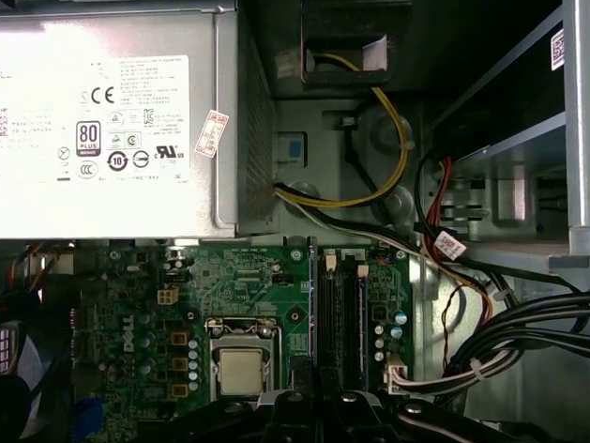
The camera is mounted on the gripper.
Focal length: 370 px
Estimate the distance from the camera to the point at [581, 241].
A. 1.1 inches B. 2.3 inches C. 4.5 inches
C. 4.5 inches

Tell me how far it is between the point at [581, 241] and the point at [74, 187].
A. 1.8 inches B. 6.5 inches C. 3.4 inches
B. 6.5 inches

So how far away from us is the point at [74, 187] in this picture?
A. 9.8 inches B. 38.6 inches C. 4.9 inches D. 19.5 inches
C. 4.9 inches

